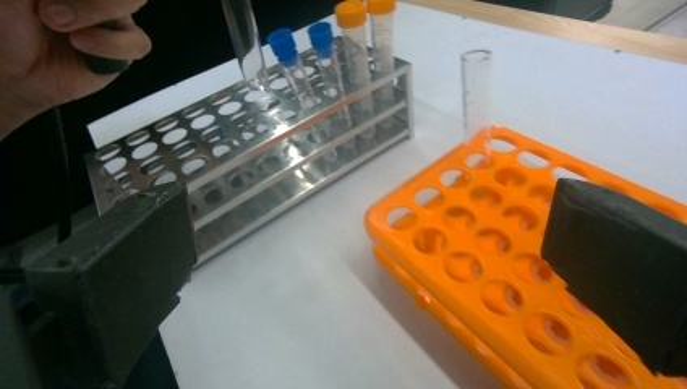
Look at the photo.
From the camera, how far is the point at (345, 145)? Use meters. 0.304 meters.
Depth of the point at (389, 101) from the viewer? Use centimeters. 29.6 centimeters.
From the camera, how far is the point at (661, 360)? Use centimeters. 6.1 centimeters.
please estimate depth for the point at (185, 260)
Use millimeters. 78 millimeters.
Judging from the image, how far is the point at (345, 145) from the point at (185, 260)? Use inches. 9.3 inches.
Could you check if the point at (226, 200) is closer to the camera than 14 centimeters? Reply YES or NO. NO.
